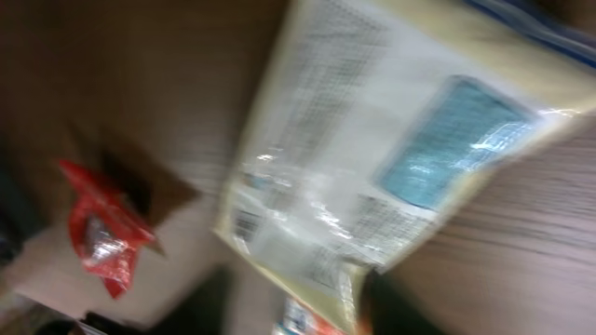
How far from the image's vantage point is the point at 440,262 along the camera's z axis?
0.646 ft

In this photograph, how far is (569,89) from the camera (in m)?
0.107

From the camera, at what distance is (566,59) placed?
0.110 metres

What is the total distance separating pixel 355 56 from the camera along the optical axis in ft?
0.422

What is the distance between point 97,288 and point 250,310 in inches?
12.46

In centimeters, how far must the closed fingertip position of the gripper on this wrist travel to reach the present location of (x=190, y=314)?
4.0

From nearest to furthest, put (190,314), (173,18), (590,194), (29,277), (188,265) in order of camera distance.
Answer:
(190,314) → (590,194) → (173,18) → (188,265) → (29,277)

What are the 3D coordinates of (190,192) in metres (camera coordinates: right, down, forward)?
(-0.093, 0.023, 0.268)

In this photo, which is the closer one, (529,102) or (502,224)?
(529,102)

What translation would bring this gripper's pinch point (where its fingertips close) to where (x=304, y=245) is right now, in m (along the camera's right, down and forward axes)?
(0.006, 0.017, 0.105)

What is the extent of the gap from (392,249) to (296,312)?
12.1 cm

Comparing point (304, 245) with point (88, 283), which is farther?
point (88, 283)

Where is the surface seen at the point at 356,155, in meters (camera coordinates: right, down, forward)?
(0.030, -0.005, 0.148)

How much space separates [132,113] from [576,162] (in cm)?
29.0

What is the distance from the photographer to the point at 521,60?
0.110 m

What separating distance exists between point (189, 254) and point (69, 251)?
0.275 m

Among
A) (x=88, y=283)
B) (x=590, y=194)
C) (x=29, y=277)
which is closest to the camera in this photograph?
(x=590, y=194)

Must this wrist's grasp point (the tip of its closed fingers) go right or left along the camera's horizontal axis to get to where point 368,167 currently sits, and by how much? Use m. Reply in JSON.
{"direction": "right", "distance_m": 0.036}

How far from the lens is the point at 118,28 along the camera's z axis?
0.210 metres

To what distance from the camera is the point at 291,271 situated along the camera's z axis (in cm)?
21.8

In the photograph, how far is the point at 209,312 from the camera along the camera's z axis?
0.217 feet

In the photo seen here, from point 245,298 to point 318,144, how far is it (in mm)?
231

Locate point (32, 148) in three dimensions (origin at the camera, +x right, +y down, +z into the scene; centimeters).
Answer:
(-30.6, -2.1, 34.8)

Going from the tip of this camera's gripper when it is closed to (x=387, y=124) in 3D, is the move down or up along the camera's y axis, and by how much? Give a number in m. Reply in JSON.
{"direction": "up", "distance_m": 0.054}

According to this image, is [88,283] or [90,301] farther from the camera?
[90,301]

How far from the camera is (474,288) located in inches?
7.71
